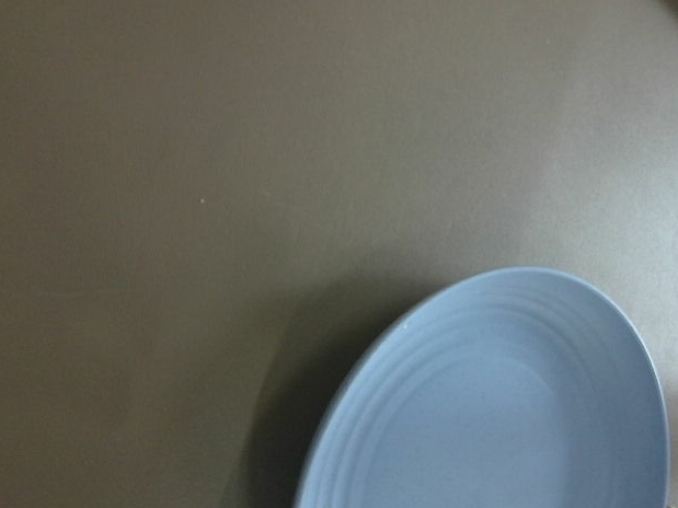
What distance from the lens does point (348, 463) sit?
20.7 centimetres

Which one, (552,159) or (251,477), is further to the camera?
(552,159)

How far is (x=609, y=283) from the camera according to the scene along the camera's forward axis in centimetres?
29.4

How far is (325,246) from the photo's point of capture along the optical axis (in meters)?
0.21

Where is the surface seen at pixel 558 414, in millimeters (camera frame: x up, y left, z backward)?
(-85, -116, -270)

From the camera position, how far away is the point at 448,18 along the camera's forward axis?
242mm

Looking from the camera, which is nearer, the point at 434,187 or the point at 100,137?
the point at 100,137

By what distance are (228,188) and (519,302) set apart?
142 millimetres

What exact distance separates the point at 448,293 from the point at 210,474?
117 millimetres

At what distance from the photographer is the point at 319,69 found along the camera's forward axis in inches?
8.37

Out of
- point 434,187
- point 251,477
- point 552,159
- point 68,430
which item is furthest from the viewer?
point 552,159

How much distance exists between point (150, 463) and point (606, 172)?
27.5cm

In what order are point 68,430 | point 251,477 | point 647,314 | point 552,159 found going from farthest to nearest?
point 647,314
point 552,159
point 251,477
point 68,430

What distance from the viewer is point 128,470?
18.0cm

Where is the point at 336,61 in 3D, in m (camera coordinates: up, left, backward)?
(0.081, 0.001, -0.216)

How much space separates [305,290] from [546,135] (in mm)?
158

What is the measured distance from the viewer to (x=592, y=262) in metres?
0.29

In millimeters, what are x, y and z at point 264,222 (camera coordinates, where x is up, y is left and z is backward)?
(12, 30, -202)

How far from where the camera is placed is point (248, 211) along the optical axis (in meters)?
0.20

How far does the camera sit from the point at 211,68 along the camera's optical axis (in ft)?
0.63

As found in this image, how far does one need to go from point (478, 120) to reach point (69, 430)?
217 millimetres

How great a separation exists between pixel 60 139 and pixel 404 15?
0.503 ft

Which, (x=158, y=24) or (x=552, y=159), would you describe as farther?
(x=552, y=159)
